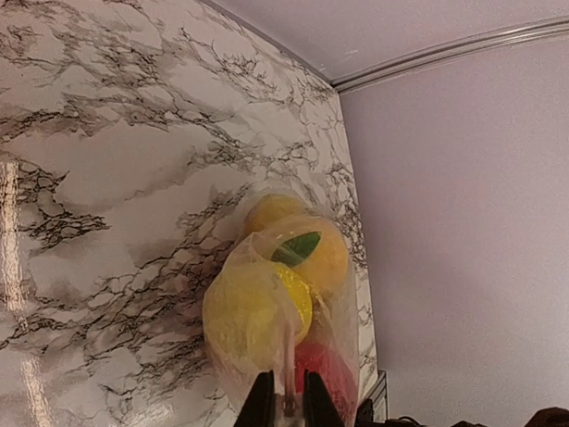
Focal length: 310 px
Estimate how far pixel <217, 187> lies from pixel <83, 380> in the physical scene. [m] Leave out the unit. 0.242
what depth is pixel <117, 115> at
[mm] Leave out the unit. 255
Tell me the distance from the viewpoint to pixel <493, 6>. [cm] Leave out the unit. 43.4
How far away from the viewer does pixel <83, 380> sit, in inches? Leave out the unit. 7.3
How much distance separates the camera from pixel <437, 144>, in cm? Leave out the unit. 62.7
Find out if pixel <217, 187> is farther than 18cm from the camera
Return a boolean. True
